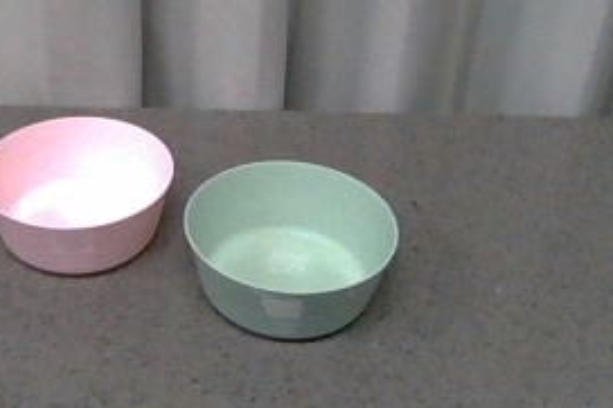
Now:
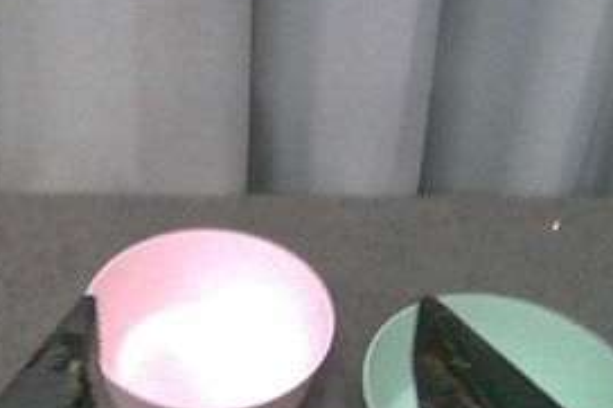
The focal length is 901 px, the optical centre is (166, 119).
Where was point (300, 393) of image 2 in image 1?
[142, 229]
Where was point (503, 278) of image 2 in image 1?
[334, 168]
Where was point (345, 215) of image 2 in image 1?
[217, 123]
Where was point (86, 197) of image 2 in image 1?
[7, 107]
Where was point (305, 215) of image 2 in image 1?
[184, 122]
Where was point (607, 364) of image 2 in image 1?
[376, 207]
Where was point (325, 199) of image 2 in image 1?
[204, 112]
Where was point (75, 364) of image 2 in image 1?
on the gripper
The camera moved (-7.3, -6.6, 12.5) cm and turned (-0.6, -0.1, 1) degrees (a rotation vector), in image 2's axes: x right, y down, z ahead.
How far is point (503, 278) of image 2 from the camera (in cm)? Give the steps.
Same point in image 1: (334, 168)
Lens distortion: small
With the camera's turn undone = (334, 168) rotated by (0.6, 0.1, -1) degrees = (336, 156)
Shift in x = 336 - 503 = -167 px
Pixels from centre = 336 - 166 = 170 px
Depth = (focal length · move right - pixels from centre · move ahead) / shift = (901 · (-7.3) - 170 · 12.5) / (-167) = (-6577.3 - 2125) / (-167) = -8702.3 / (-167) = 52.1 cm
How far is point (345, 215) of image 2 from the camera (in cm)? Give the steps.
Same point in image 1: (217, 123)
Lens distortion: small
With the camera's turn undone = (217, 123) rotated by (0.6, 0.1, -1) degrees = (219, 113)
Shift in x = 219 - 345 = -126 px
Pixels from centre = 219 - 166 = 53 px
Depth = (focal length · move right - pixels from centre · move ahead) / shift = (901 · (-7.3) - 53 · 12.5) / (-126) = (-6577.3 - 662.5) / (-126) = -7239.8 / (-126) = 57.5 cm
